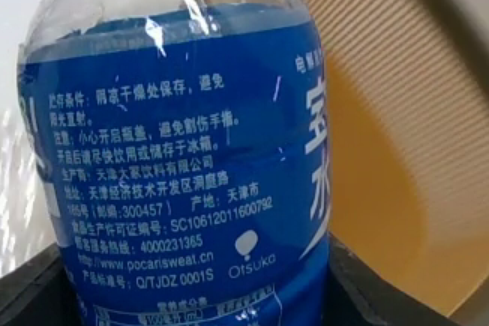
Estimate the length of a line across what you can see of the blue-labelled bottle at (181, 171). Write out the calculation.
Actual size: about 5.4 cm
Edge pixels: (40, 177), (328, 165)
Size in the image = sqrt((328 - 40)^2 + (177 - 165)^2) = 288 px
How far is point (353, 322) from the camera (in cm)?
9.5
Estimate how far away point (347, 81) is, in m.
0.50
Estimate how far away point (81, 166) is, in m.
0.10
